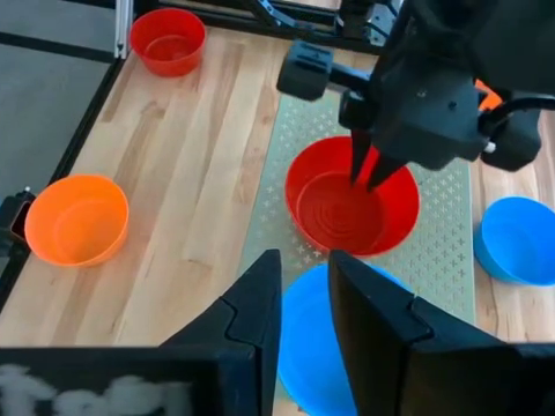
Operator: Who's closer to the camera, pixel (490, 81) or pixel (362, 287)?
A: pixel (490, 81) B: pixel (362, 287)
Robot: B
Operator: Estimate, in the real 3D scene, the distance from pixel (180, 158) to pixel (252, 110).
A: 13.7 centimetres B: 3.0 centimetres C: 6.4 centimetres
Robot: A
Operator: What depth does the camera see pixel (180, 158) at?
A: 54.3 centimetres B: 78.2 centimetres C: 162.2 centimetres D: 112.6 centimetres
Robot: A
